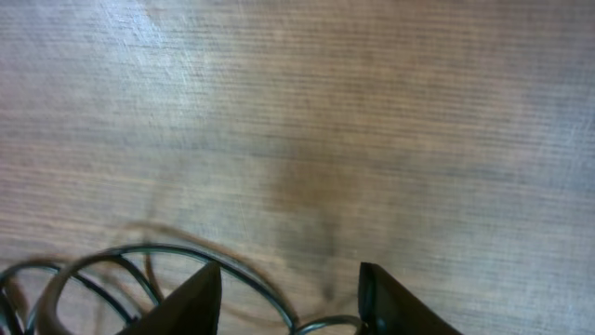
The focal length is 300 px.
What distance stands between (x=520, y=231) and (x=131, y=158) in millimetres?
144

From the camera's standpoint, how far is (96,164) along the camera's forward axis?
0.122 m

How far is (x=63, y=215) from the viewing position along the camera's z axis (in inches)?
5.27

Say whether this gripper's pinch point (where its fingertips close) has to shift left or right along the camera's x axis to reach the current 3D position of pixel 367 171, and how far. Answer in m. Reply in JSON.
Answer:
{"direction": "right", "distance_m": 0.025}

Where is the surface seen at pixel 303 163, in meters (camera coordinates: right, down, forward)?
(0.003, -0.001, 0.106)

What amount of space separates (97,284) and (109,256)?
21 millimetres

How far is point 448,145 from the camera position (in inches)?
3.78

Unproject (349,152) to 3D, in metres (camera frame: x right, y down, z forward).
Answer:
(0.018, -0.005, 0.102)

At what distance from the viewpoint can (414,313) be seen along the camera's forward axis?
0.206 feet

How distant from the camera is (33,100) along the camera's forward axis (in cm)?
11.7

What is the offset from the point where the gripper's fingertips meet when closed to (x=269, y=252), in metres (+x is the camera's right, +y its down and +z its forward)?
(-0.010, 0.000, 0.026)

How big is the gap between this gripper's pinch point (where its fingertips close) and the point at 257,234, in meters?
0.030

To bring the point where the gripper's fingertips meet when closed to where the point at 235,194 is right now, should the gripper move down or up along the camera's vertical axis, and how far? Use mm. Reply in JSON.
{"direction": "up", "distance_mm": 24}

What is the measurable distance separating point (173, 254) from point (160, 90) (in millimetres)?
69

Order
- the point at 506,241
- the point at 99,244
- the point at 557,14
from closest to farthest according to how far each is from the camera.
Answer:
the point at 557,14 < the point at 506,241 < the point at 99,244

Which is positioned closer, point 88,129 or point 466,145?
point 466,145

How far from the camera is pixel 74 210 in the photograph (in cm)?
13.2

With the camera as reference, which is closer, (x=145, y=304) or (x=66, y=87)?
(x=66, y=87)

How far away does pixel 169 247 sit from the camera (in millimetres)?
129

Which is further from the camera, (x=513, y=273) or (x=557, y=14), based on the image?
(x=513, y=273)

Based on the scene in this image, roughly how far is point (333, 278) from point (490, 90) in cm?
8.6

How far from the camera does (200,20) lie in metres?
0.097

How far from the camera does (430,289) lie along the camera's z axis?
11.4 centimetres

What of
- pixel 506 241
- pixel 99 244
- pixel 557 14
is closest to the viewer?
pixel 557 14

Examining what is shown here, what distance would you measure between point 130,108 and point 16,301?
0.448 feet

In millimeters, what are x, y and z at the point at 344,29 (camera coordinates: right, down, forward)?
(15, -41, 90)

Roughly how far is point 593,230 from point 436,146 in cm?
5.8
